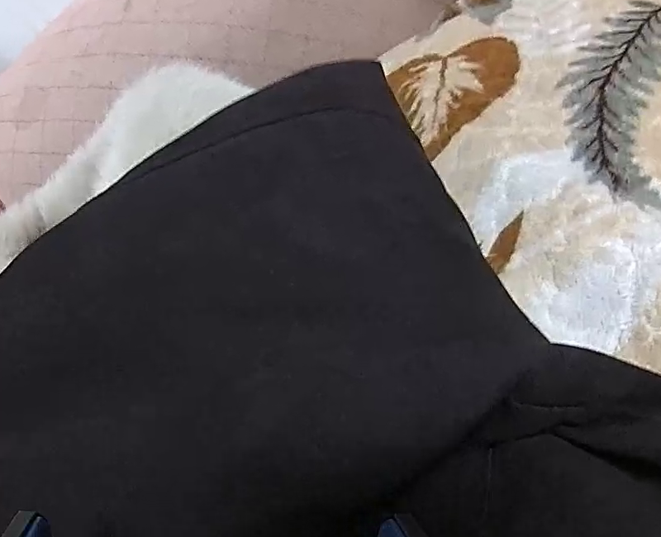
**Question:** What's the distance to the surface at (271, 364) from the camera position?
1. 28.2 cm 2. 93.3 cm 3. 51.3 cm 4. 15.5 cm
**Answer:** 4. 15.5 cm

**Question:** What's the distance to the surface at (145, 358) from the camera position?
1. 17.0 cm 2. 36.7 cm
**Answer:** 1. 17.0 cm

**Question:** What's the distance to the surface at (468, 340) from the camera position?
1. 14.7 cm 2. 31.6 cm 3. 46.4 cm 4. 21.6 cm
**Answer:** 1. 14.7 cm

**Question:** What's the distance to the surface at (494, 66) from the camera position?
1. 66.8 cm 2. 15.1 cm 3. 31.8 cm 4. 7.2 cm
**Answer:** 3. 31.8 cm

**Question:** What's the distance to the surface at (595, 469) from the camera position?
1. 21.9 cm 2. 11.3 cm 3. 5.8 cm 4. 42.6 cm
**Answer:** 2. 11.3 cm

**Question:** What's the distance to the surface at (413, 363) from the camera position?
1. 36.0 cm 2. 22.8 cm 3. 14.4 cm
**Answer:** 3. 14.4 cm

